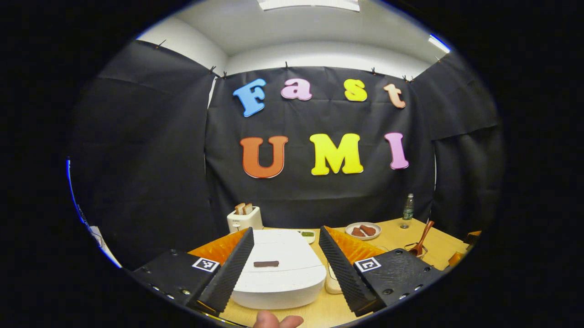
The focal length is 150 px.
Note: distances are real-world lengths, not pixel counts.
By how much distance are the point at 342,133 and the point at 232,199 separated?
0.87 metres

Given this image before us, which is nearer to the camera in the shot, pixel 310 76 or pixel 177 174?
pixel 177 174

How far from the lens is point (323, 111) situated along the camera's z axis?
878 mm

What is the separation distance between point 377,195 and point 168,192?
4.184ft

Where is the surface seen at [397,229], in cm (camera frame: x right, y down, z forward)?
(56.1, 37.7, 54.9)

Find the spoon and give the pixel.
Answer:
(422, 239)

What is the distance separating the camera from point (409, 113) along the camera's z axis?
2.474 ft

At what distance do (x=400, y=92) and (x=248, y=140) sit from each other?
1.25 m

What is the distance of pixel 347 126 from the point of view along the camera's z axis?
0.86 metres

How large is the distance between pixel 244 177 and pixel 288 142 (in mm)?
375

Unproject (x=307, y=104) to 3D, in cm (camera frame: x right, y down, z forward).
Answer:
(10.9, -47.7, 88.6)

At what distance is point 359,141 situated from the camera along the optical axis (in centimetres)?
85.2

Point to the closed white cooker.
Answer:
(278, 269)

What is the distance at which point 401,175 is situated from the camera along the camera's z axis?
0.80 metres

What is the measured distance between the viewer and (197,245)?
0.68 metres

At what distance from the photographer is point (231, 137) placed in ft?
2.98

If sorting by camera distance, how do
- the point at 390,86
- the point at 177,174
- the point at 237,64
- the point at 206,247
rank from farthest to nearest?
the point at 237,64, the point at 390,86, the point at 177,174, the point at 206,247

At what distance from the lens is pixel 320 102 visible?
877 millimetres

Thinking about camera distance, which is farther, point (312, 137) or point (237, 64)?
point (237, 64)
